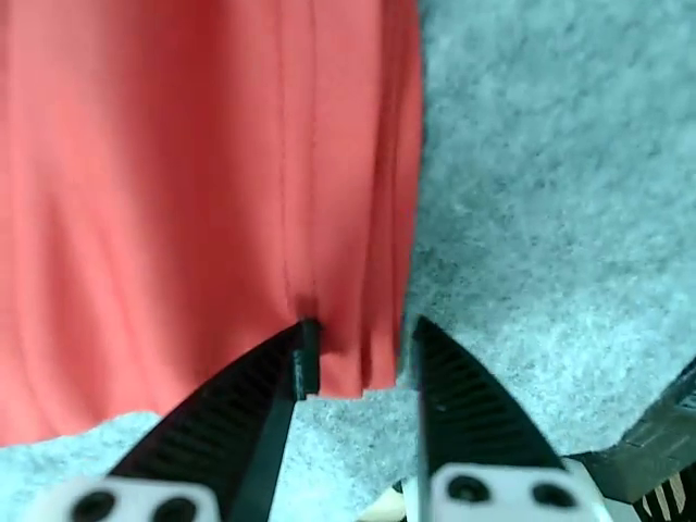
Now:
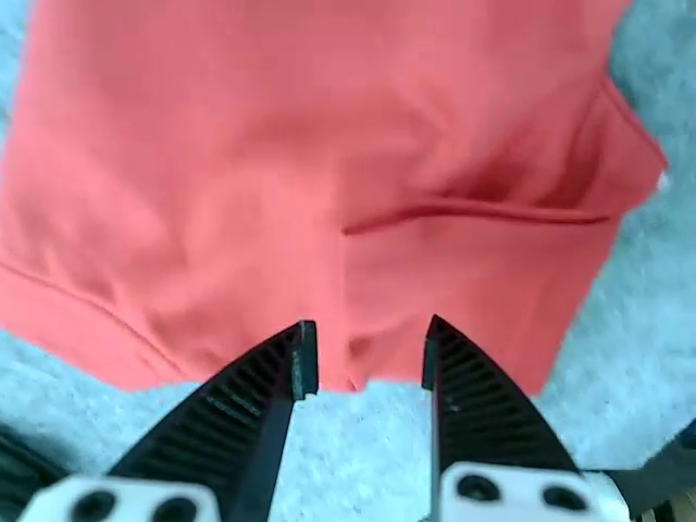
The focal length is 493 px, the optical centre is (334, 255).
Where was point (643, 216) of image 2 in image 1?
[480, 44]
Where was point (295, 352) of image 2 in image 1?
on the gripper
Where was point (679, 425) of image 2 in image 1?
[665, 380]
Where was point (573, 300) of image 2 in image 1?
[407, 225]
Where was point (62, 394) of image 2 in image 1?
out of view
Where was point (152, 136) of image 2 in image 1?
out of view
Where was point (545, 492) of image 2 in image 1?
on the gripper
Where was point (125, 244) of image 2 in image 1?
out of view
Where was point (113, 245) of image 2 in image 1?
out of view
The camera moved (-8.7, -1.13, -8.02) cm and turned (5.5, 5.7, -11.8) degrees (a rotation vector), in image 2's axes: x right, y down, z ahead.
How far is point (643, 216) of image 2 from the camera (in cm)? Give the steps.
Match in image 1: (480, 44)
Lens distortion: small
Corrected for the turn = (480, 44) rotated by (-5.5, -5.7, 11.8) degrees = (457, 129)
Shift in x = 457 - 643 = -186 px
Pixels from centre = 457 - 334 = 123 px
Depth = (focal length * move right - pixels from centre * move ahead) / shift = (493 * (-8.7) - 123 * (-8.02)) / (-186) = (-4289.1 - (-986.46)) / (-186) = -3302.64 / (-186) = 17.8 cm
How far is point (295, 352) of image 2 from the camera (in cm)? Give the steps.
Match in image 1: it moves with the camera, so can't triangulate
Depth ~ 12.0 cm
